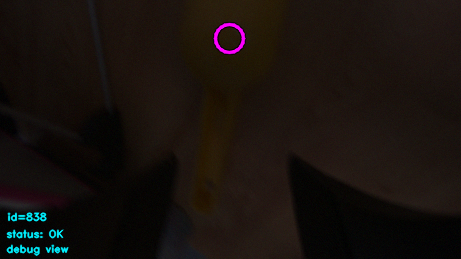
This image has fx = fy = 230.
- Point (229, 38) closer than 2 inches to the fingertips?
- nope
